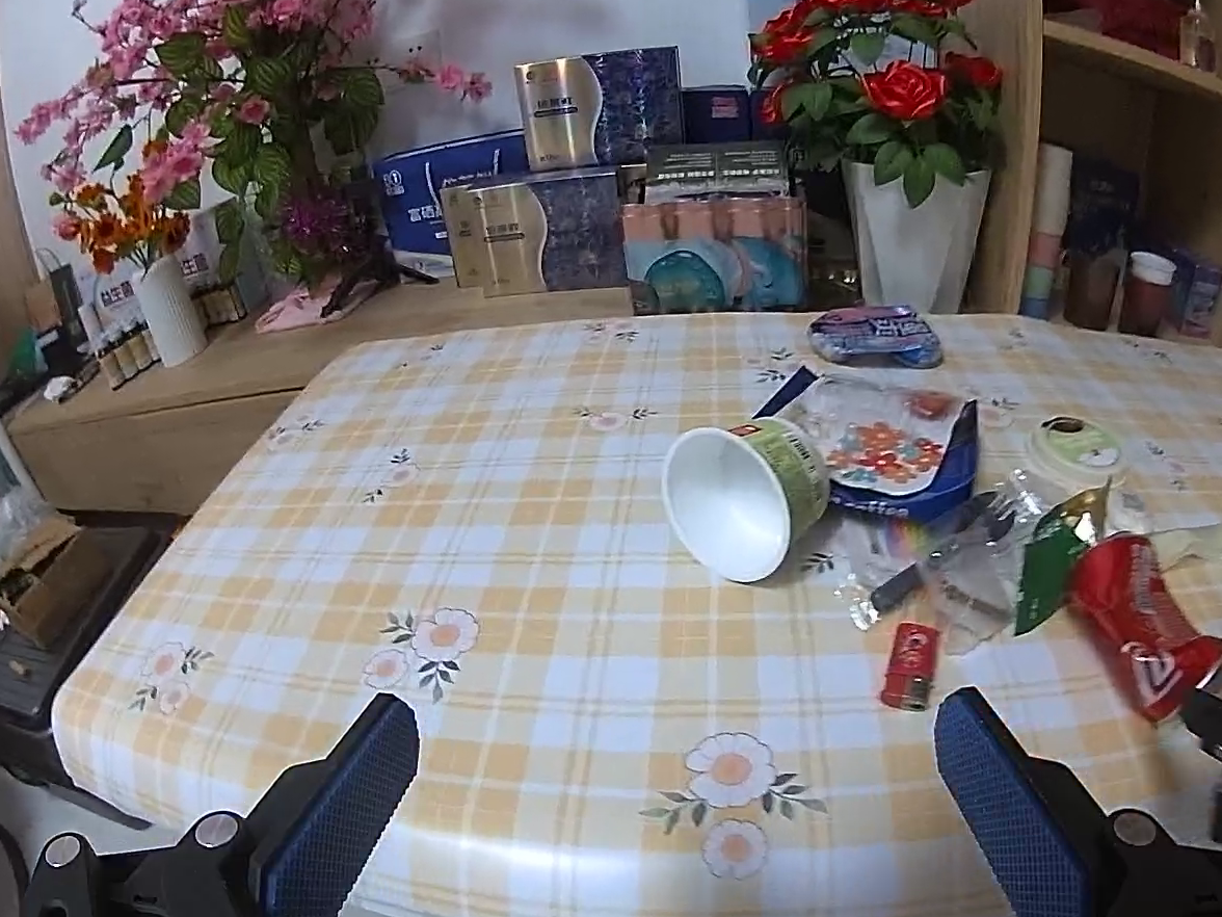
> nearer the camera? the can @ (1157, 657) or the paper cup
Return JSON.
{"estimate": "can"}
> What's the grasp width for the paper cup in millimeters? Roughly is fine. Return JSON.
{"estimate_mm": 83}
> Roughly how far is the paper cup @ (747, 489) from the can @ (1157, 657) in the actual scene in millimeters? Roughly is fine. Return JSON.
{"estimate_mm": 232}
